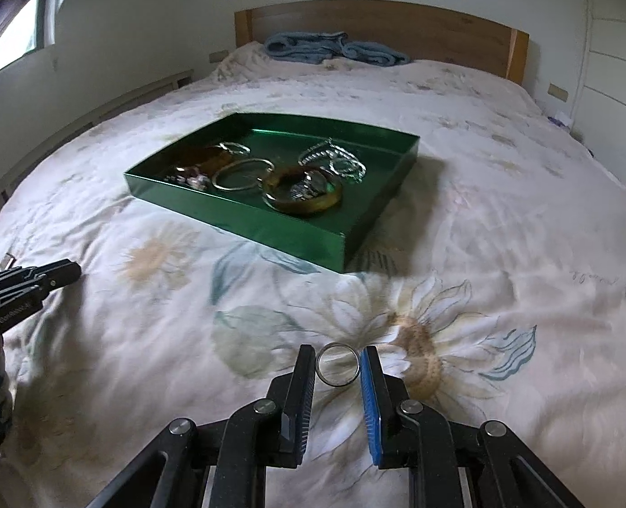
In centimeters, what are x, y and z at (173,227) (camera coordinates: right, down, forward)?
(-12.8, -2.7, 23.3)

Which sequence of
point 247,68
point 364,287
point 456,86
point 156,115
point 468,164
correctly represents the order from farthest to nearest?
point 247,68 > point 456,86 > point 156,115 > point 468,164 > point 364,287

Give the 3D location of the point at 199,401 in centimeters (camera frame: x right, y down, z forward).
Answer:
(-6.2, 7.5, 12.3)

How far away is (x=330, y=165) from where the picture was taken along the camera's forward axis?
0.963 feet

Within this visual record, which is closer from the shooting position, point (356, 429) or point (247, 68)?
point (356, 429)

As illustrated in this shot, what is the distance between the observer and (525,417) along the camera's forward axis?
3.75 inches

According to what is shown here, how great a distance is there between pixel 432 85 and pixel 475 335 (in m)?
1.122

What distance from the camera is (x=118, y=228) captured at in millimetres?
247

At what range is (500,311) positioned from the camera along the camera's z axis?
0.148m

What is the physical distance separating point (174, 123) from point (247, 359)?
637mm

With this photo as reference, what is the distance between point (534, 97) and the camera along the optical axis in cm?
118.2

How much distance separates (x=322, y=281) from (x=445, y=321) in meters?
0.081

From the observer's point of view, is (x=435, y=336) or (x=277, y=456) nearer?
(x=277, y=456)

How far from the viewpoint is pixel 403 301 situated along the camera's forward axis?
16.3 cm

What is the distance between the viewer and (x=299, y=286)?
0.580 feet

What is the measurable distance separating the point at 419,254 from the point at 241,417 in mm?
167

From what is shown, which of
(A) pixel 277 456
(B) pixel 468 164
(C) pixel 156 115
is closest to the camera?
(A) pixel 277 456

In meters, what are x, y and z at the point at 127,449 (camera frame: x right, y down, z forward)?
(-0.108, 0.103, 0.100)

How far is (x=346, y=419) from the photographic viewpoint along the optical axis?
0.374 feet

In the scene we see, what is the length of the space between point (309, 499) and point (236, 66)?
5.398 ft

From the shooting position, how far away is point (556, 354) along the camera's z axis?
11.6 cm

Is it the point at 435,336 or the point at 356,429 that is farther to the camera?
the point at 435,336

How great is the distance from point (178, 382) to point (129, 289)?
0.314 ft
